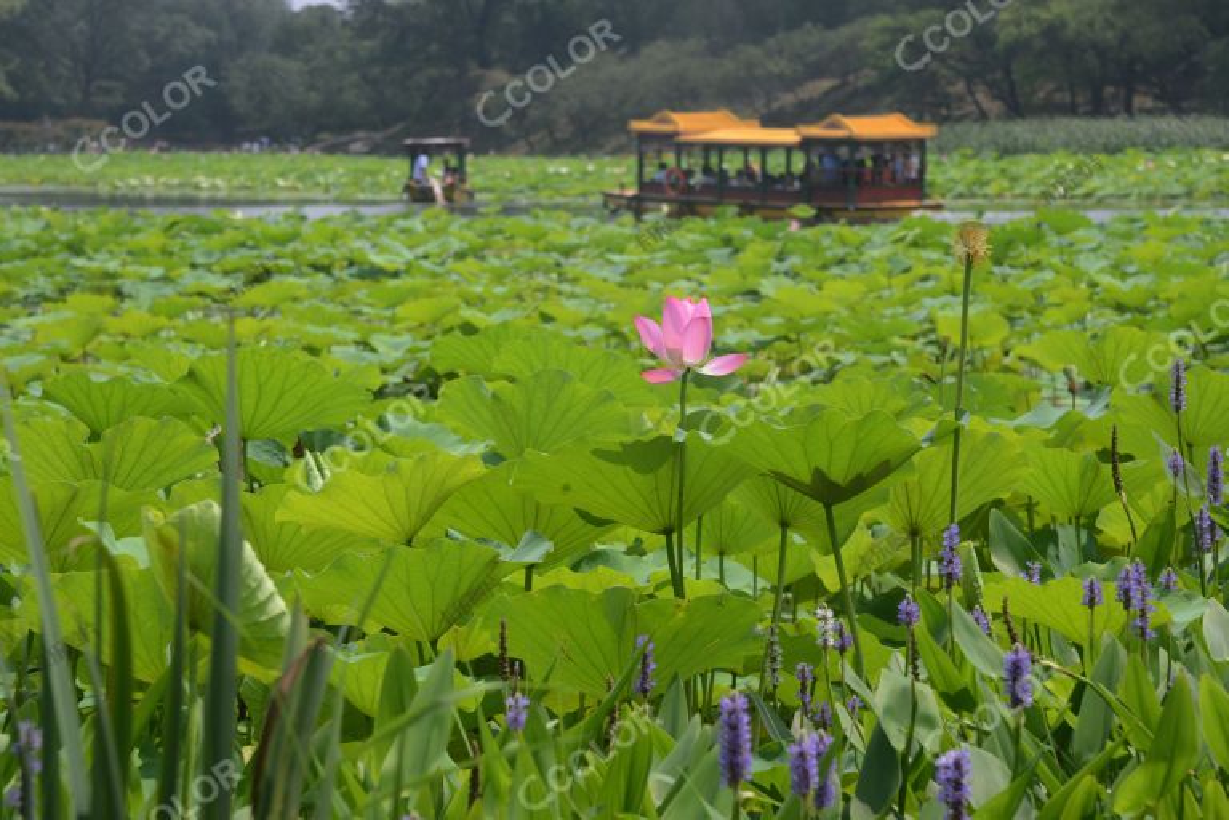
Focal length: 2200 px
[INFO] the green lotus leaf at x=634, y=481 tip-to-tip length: 0.5 m
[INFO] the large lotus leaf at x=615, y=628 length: 0.5 m
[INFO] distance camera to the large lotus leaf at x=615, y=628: 4.1 m
